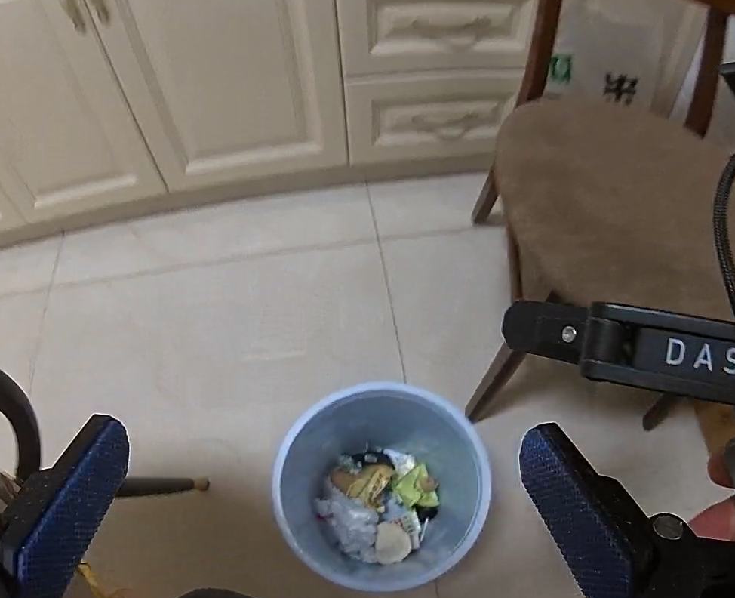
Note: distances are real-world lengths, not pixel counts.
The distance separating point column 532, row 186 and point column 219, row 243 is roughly 27.8 inches.
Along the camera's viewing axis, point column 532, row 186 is 19.8 inches out.
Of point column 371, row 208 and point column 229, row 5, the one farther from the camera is point column 371, row 208.
